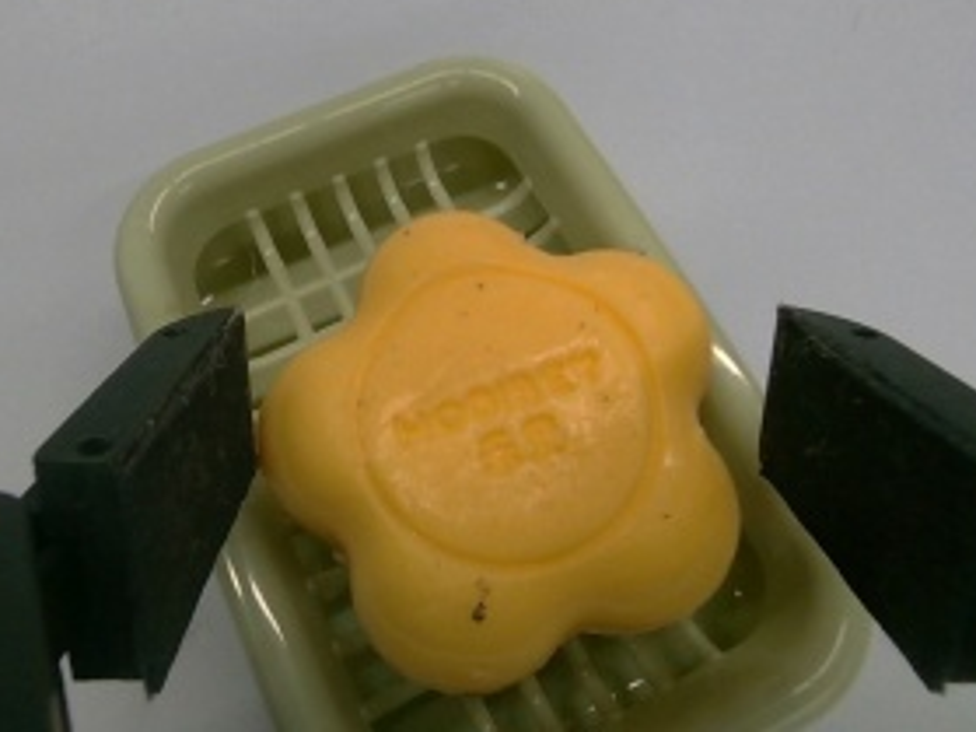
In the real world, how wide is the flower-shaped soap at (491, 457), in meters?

Probably around 0.049 meters.

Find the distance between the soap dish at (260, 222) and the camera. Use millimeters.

Somewhere near 143 millimeters.

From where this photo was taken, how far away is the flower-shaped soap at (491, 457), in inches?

3.1 inches or so.

